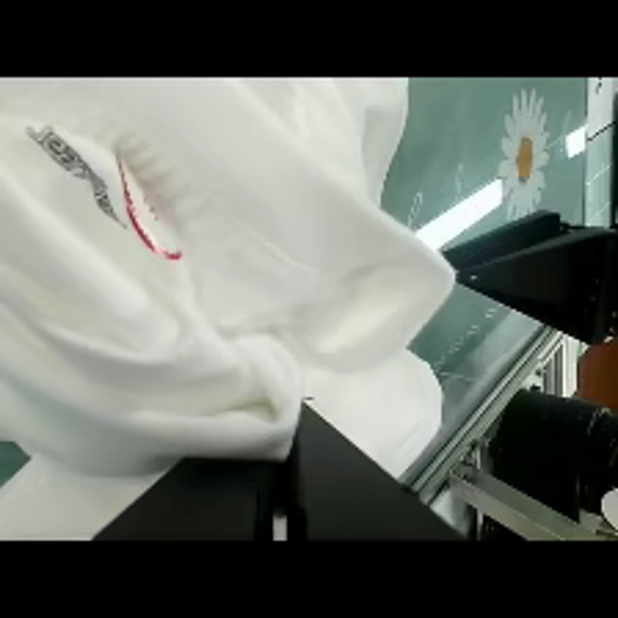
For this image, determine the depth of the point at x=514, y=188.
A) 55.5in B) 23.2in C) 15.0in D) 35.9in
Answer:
B
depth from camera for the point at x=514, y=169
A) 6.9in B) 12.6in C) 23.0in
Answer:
C
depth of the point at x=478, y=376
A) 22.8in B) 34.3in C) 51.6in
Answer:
A
